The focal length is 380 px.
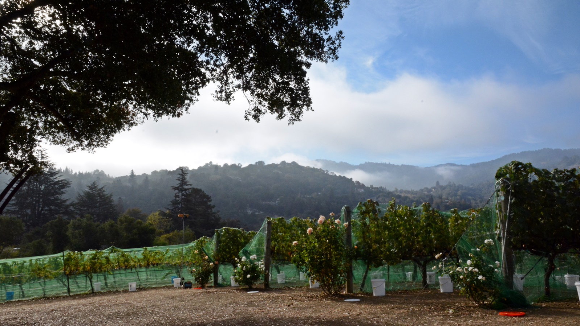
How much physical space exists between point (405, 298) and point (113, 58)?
6.80 meters

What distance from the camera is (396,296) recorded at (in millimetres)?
7870

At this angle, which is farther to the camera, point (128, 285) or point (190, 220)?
point (190, 220)

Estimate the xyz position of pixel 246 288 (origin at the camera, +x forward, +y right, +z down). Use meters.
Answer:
(10.88, -1.25, 3.61)

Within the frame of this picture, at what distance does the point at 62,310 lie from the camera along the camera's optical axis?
8155 millimetres

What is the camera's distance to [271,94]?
7191 millimetres

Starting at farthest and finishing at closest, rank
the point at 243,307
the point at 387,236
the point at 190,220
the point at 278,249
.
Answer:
the point at 190,220 > the point at 278,249 > the point at 387,236 > the point at 243,307

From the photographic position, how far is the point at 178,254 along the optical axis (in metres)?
15.3

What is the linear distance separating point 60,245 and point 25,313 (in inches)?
1095

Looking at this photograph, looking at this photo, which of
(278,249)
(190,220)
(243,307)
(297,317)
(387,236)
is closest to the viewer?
(297,317)

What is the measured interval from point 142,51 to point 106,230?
102 ft

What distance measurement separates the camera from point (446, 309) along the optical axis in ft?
18.9

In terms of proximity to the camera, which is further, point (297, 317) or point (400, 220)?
point (400, 220)

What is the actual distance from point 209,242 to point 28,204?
3869 centimetres

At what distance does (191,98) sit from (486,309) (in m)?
6.19

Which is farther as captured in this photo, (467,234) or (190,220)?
(190,220)

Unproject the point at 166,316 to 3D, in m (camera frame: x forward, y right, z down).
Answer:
(6.50, -2.12, 2.65)

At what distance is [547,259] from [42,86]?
1019cm

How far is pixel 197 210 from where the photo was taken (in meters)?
43.3

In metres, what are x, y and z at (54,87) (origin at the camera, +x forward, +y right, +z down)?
(7.21, -4.50, -1.44)

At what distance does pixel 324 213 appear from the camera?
6495 cm

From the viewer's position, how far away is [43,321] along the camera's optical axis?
266 inches

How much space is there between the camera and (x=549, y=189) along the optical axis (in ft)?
20.8
